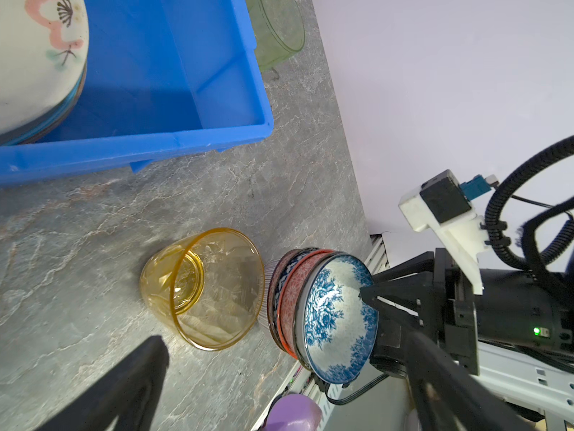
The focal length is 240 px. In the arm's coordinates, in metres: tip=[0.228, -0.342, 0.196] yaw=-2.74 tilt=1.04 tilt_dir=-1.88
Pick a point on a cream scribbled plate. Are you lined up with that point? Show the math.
Cream scribbled plate: pixel (9, 48)
Spot straight below the gripper: (170, 324)
Error right in the picture: about -0.095 m
Error up in the picture: about 0.157 m
Picture right, in the arm's axes = (cos(yaw), sin(yaw)) = (cos(-2.74), sin(-2.74)) = (-0.920, -0.391)
Picture up, in the arm's axes = (-sin(yaw), cos(yaw)) = (0.391, -0.920)
Move = error right * picture right + error up * picture up = -0.095 * (-0.920, -0.391) + 0.157 * (0.391, -0.920) = (0.149, -0.107) m
Target = tip + move = (0.228, -0.342) + (0.149, -0.107) = (0.377, -0.449) m
Distance to move = sqrt(0.149^2 + (-0.107)^2) = 0.183 m
Lined up (within 0.02 m)? 0.183 >= 0.02, so no
